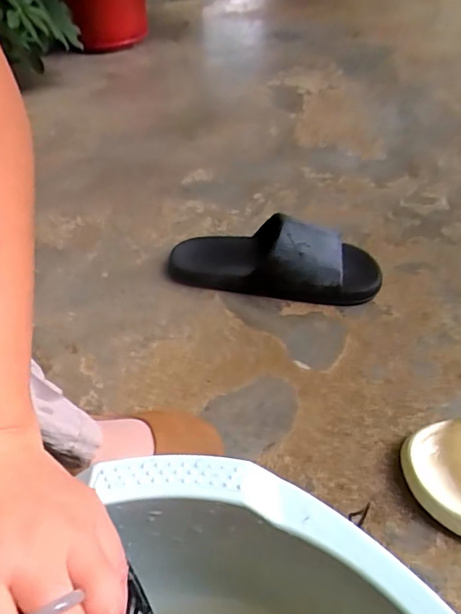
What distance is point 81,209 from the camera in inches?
30.62

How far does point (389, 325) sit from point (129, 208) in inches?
17.64

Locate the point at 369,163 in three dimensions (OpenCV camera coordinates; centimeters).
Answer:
(23.3, -24.0, 81.2)

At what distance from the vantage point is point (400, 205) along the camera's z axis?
726 mm

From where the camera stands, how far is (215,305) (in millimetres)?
605

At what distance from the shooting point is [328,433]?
466 millimetres

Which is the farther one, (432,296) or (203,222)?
(203,222)

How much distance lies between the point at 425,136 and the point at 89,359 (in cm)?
66.6

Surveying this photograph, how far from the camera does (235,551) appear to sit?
299 millimetres

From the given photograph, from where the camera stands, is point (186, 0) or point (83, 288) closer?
point (83, 288)

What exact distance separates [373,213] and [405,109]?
1.149 feet

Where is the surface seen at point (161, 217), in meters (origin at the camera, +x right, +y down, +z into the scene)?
(-0.107, -0.140, 0.756)

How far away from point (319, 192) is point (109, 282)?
0.36 m

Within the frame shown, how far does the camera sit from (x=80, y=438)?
0.35 metres

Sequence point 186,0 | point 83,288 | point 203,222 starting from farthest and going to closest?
1. point 186,0
2. point 203,222
3. point 83,288

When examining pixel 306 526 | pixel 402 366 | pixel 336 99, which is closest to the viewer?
pixel 306 526

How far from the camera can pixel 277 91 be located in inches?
43.61

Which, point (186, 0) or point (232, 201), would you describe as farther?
point (186, 0)

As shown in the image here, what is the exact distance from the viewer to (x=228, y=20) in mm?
1629

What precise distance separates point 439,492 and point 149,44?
1.56 meters

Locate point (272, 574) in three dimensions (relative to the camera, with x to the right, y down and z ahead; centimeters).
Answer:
(2.6, 16.6, 30.0)

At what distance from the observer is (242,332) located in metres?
0.57

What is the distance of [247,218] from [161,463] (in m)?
0.51
